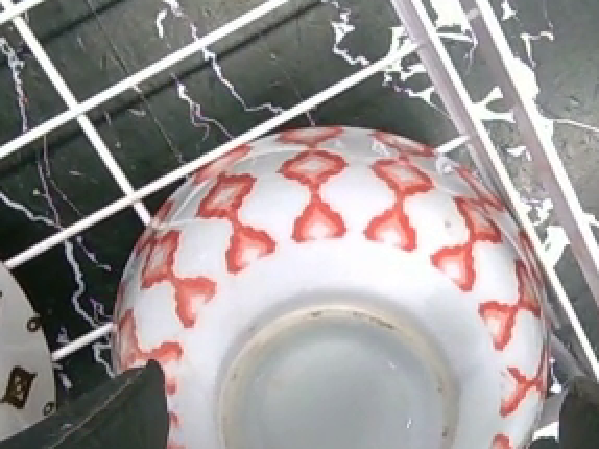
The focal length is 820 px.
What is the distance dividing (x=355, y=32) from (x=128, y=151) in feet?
0.255

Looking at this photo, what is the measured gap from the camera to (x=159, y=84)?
25.3cm

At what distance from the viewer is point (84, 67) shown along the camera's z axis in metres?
0.251

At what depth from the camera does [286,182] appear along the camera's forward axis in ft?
0.599

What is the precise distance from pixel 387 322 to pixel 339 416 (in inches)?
0.83

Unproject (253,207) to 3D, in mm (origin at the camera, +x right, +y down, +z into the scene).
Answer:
(-10, -3, 180)

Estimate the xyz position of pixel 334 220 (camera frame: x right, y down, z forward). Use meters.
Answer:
(0.008, -0.001, 0.174)

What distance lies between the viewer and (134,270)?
0.198 meters

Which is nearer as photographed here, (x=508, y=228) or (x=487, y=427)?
(x=487, y=427)

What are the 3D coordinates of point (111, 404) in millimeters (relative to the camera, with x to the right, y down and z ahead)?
(-28, 27, 124)

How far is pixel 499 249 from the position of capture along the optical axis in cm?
18.4

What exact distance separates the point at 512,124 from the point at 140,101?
11.5 cm

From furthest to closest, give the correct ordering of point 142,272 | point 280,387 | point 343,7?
point 343,7
point 142,272
point 280,387

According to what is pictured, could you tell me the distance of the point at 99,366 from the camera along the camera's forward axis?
10.66 inches

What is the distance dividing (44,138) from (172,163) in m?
0.038

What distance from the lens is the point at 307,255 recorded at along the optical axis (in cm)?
17.0

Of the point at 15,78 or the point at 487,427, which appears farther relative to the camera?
the point at 15,78

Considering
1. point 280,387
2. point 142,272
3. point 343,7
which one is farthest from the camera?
point 343,7

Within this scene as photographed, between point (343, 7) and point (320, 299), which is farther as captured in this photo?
point (343, 7)

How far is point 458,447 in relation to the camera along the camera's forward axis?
0.562ft

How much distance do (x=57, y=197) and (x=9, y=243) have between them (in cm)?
2.1

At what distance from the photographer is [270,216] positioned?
177 mm

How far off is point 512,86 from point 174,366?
90 millimetres
